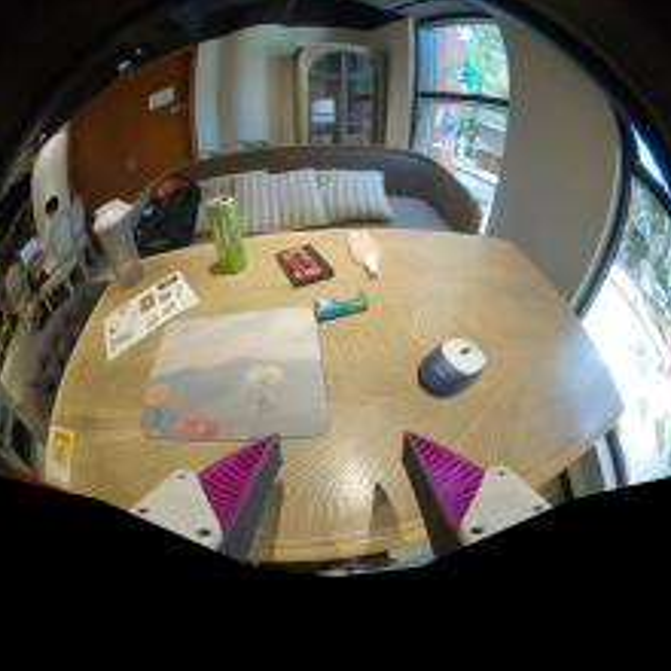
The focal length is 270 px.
For this image, determine the depth of pixel column 150, row 504.
[1] 0.014 meters [2] 0.065 meters [3] 0.030 meters [4] 0.137 meters
[2]
If you measured straight from pixel column 242, row 157 to pixel column 242, row 163 with a ruler, what would you get?
[1] 0.026 meters [2] 0.042 meters
[2]
3 meters: is pixel column 181, row 181 farther than that from the camera?
[1] No [2] Yes
[1]
Work out how far pixel column 388, row 364 is from the camera's viewpoint.
[1] 0.683 meters [2] 0.361 meters
[2]
Can you tell me which is farther away, pixel column 535, row 465 or pixel column 242, row 157?
[1] pixel column 242, row 157 [2] pixel column 535, row 465
[1]
Say which is more distant from the camera: pixel column 242, row 163 or pixel column 202, row 398.
[1] pixel column 242, row 163 [2] pixel column 202, row 398
[1]
